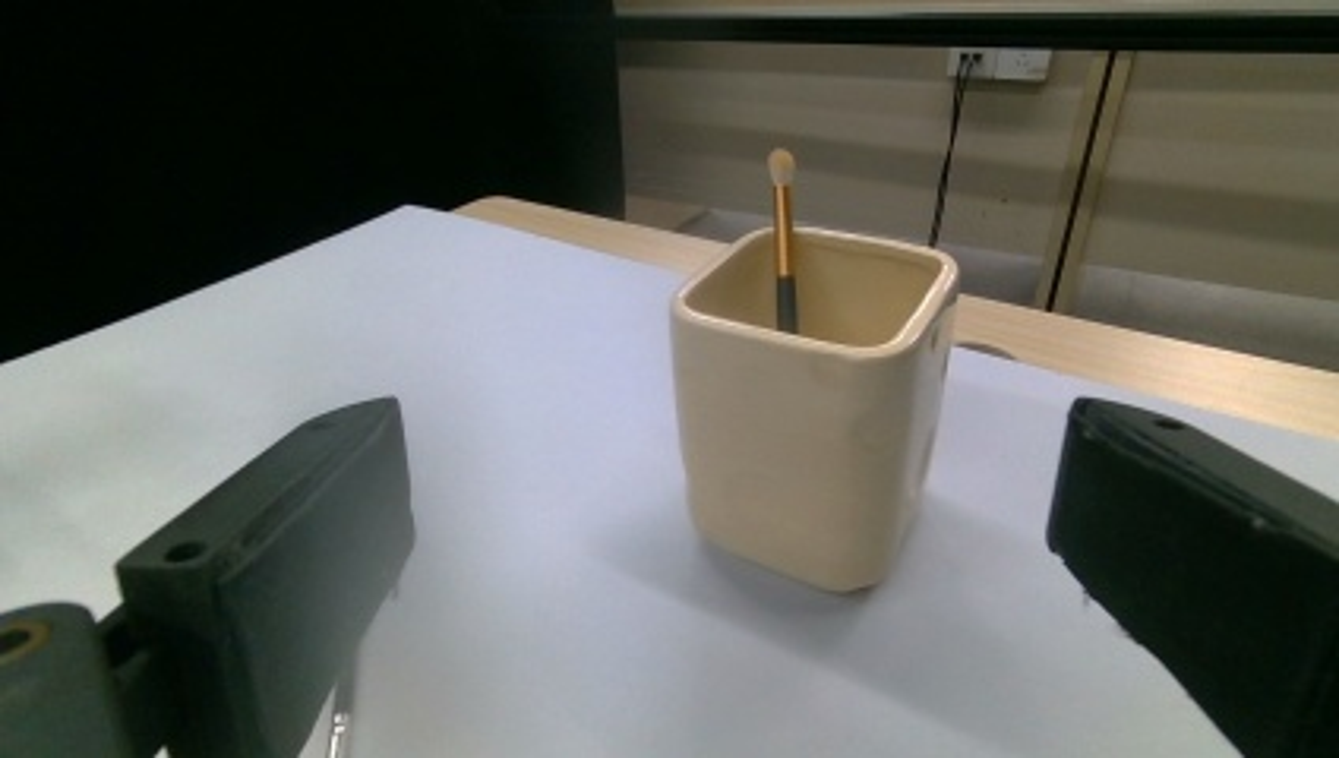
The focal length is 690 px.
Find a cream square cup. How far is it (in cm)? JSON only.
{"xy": [810, 415], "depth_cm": 20.7}
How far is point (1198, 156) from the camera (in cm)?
114.1
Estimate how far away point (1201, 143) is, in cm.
112.9
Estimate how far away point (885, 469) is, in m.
0.22
